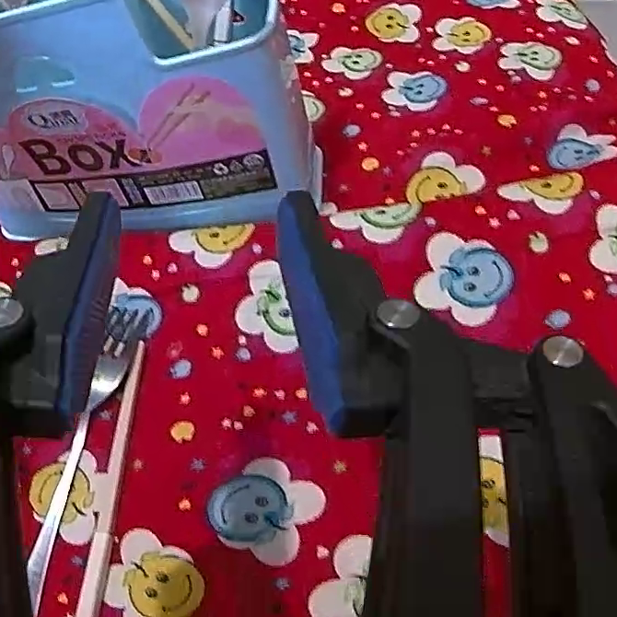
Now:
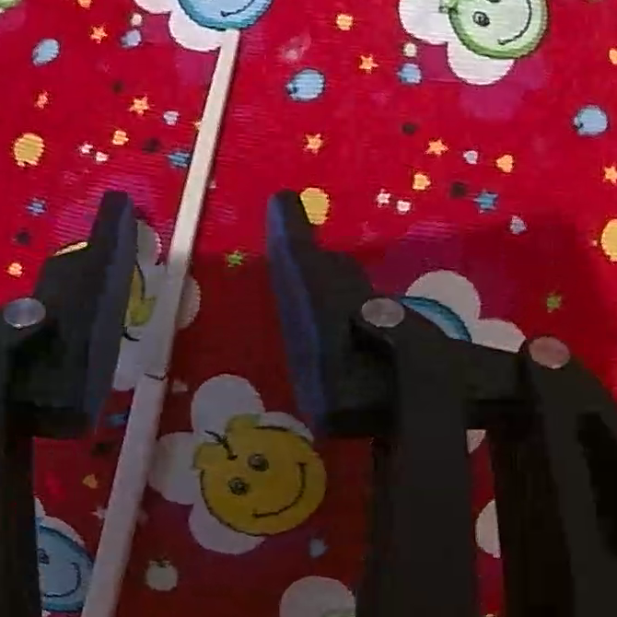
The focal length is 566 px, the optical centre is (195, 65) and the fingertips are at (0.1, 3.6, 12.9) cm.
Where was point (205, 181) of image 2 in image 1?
[125, 427]
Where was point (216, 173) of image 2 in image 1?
[132, 424]
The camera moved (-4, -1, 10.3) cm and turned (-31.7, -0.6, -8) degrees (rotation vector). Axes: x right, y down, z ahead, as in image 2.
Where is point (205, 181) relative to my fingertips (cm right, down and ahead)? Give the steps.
Same point in image 1: (125, 427)
Lens distortion: too large to triangulate
Estimated depth ~ 13.0 cm
Right of the camera = (x - centre x) * depth / focal length = (205 - 195) * 13.0 / 566 = 0.2 cm
Down from the camera = (y - centre y) * depth / focal length = (181 - 65) * 13.0 / 566 = 2.7 cm
From the fingertips = (right, down, depth) - fingertips = (0.2, 2.7, 13.0) - (0.1, 3.6, 12.9) = (0.1, -0.9, 0.1) cm
Is that point where the fingertips would close? yes
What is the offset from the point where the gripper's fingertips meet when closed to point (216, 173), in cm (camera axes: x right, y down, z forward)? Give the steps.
Same point in image 1: (132, 424)
Lens distortion: too large to triangulate
Estimated depth ~ 13.1 cm
Right of the camera = (x - centre x) * depth / focal length = (216 - 195) * 13.1 / 566 = 0.5 cm
Down from the camera = (y - centre y) * depth / focal length = (173 - 65) * 13.1 / 566 = 2.5 cm
From the fingertips = (right, down, depth) - fingertips = (0.5, 2.5, 13.1) - (0.1, 3.6, 12.9) = (0.4, -1.1, 0.2) cm
Is that point where the fingertips would close? maybe
